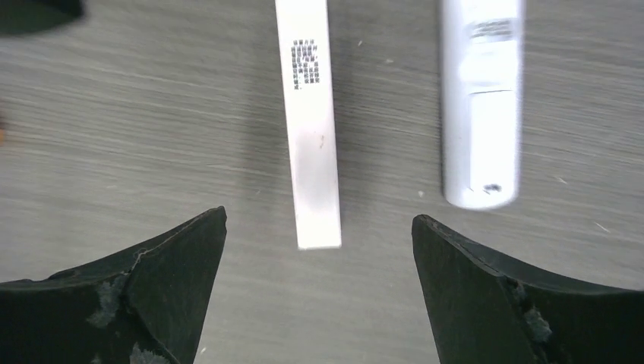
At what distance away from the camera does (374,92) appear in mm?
215

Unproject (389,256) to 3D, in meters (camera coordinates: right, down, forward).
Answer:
(0.048, 0.054, 0.241)

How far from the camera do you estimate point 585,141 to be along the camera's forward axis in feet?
0.716

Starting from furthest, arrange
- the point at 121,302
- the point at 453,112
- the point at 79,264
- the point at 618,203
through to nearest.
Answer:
1. the point at 79,264
2. the point at 618,203
3. the point at 453,112
4. the point at 121,302

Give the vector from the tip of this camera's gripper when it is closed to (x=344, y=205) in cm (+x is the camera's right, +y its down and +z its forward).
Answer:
(1.8, -0.1, 8.3)

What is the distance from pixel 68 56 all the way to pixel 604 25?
0.344m

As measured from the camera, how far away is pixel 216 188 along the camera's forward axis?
23.3cm

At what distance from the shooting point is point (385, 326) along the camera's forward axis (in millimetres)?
253

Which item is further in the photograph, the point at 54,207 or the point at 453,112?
the point at 54,207

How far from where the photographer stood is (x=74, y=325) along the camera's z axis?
6.1cm

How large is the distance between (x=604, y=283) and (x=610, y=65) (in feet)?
0.510

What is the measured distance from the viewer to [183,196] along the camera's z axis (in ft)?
0.769

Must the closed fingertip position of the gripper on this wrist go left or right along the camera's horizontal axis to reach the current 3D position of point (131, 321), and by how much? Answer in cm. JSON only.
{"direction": "left", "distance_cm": 4.3}

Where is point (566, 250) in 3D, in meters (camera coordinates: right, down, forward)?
(0.176, 0.049, 0.236)

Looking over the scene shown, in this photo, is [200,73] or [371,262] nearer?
[200,73]

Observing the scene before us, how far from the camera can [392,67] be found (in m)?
0.212

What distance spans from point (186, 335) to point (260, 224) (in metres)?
0.129

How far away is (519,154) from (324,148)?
13.4 centimetres

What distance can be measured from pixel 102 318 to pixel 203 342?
222 mm

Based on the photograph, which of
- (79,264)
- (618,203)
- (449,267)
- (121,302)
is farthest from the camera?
(79,264)

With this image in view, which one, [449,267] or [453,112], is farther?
[453,112]

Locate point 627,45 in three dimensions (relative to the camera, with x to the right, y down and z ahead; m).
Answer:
(0.191, -0.087, 0.205)

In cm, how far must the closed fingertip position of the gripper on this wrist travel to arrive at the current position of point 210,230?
4.6

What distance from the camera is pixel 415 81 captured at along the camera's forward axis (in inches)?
8.39

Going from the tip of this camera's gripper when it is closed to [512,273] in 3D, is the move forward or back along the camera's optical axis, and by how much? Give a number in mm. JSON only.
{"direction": "back", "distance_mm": 70}

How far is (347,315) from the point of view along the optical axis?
0.252 m

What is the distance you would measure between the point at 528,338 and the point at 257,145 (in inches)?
7.51
